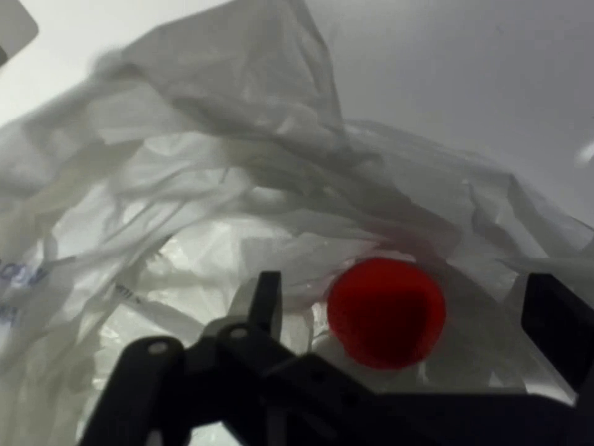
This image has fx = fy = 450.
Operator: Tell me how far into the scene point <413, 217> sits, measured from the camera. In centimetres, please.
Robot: 17.8 centimetres
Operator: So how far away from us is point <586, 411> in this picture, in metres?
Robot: 0.078 metres
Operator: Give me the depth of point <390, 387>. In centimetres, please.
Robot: 18.4 centimetres
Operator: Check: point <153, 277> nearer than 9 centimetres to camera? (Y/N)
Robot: N
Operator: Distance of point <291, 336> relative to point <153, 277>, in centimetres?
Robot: 6.0 centimetres
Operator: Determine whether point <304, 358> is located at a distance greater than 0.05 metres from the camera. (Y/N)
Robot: Y
